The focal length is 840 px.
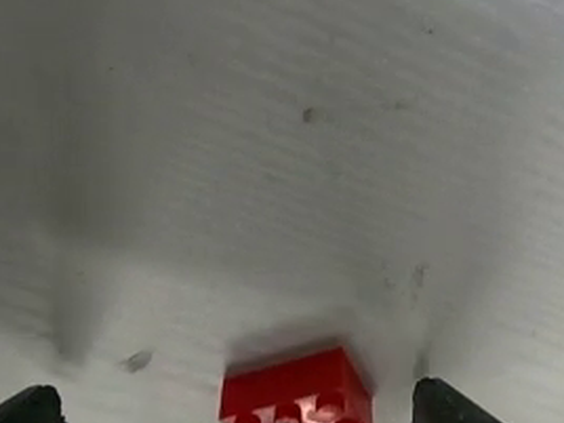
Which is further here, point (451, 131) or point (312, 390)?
point (312, 390)

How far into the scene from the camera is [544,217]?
0.424ft

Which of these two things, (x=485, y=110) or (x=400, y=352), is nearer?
(x=485, y=110)

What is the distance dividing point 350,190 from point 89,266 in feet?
0.150

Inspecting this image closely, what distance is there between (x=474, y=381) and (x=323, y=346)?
2.9 cm

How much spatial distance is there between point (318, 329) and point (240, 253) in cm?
2.1

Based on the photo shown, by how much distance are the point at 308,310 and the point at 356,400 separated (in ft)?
0.067

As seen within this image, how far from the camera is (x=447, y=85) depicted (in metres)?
0.117

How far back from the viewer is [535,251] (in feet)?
0.437

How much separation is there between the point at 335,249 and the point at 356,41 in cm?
3.6

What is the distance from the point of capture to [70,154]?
0.126 m

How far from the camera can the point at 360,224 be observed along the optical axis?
0.131m

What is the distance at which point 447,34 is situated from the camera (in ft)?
0.369

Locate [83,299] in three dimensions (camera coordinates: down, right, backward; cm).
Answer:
(1.5, -3.5, -14.4)

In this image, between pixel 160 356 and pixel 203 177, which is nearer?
pixel 203 177

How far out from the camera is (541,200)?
127 millimetres

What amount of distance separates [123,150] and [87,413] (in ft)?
0.207

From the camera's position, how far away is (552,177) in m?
0.125

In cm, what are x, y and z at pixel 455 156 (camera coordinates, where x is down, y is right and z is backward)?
(-0.8, 2.5, -12.3)

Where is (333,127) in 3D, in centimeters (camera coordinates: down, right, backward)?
(-1.2, 0.7, -12.1)

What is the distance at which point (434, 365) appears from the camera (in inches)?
5.88
